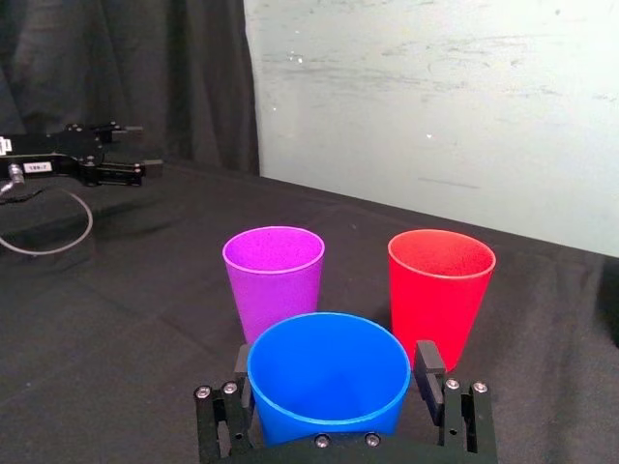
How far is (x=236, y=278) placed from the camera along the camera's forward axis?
0.23 meters

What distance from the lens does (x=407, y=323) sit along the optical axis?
0.775 feet

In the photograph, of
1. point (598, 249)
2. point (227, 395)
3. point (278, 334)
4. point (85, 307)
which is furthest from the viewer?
point (598, 249)

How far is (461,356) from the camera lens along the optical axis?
267 millimetres

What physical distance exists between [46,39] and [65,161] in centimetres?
50.0

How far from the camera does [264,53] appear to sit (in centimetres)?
90.9

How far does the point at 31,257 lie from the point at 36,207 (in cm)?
17.1

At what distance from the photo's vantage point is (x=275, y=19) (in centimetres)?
86.1

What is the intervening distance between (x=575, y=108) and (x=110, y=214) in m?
0.72

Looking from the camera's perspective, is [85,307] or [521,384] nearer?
[521,384]

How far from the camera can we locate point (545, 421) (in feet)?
0.72

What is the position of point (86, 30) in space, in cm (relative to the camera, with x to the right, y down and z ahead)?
(-43.8, -40.1, 72.8)

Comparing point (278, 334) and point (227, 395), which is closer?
point (227, 395)

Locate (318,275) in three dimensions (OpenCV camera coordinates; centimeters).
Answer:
(0.3, 2.3, 23.5)

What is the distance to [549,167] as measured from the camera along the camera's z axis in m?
0.65

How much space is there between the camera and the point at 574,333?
11.32 inches

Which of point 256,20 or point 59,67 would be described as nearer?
point 59,67

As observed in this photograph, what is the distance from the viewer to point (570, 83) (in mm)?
595

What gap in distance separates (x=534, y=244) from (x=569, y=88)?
0.34 meters

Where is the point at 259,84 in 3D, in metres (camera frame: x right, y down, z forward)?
(-0.134, -0.384, 0.949)

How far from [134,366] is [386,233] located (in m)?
0.30

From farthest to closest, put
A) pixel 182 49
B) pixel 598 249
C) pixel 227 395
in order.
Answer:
pixel 182 49 > pixel 598 249 > pixel 227 395

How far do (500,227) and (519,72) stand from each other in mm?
277
